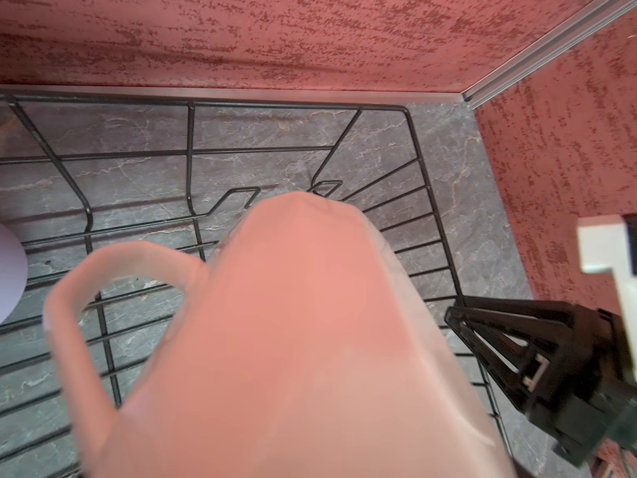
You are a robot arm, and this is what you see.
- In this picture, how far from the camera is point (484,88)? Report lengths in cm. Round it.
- 56 centimeters.
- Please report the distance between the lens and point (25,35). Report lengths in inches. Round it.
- 7 inches.
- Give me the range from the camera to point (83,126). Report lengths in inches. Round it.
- 9 inches.
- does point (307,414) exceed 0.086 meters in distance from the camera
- No.
